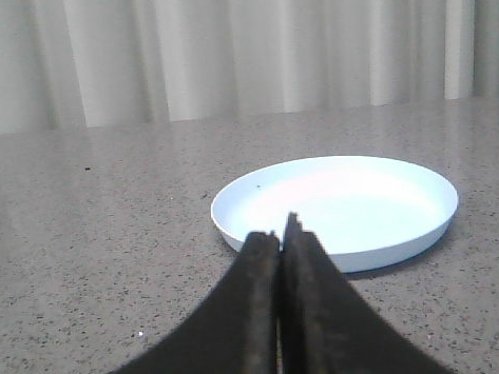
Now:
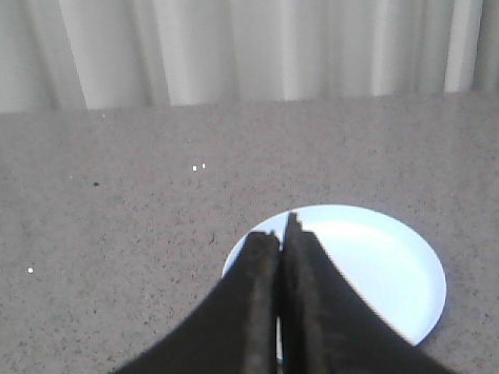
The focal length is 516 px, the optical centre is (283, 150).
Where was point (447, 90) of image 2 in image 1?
[448, 97]
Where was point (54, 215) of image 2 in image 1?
[39, 189]
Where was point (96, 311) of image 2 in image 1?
[72, 247]
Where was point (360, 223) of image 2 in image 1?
[362, 172]
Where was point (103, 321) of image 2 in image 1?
[79, 253]
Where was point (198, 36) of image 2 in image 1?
[199, 47]
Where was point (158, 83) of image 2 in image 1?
[159, 101]
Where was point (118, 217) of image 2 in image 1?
[106, 187]
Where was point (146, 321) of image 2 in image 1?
[125, 251]
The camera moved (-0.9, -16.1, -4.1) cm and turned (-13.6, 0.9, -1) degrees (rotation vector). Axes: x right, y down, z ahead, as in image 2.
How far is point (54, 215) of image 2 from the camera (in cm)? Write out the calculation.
In image 1: (39, 189)
Lens distortion: small
Without the rotation = (39, 189) rotated by (13.6, -0.9, 1) degrees = (27, 61)
Disparity in y = 61 - 215 = -154 px
Pixels from centre = 61 - 150 = -89 px
Depth = (focal length * move down - pixels from centre * move ahead) / disparity = (516 * (-16.1) - (-89) * (-4.1)) / (-154) = (-8307.6 - 364.9) / (-154) = -8672.5 / (-154) = 56.3 cm
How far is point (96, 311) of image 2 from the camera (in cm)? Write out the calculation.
In image 1: (72, 247)
Lens distortion: small
Without the rotation = (72, 247) rotated by (13.6, -0.9, 1) degrees = (65, 120)
Disparity in y = 120 - 311 = -191 px
Pixels from centre = 120 - 150 = -30 px
Depth = (focal length * move down - pixels from centre * move ahead) / disparity = (516 * (-16.1) - (-30) * (-4.1)) / (-191) = (-8307.6 - 123) / (-191) = -8430.6 / (-191) = 44.1 cm
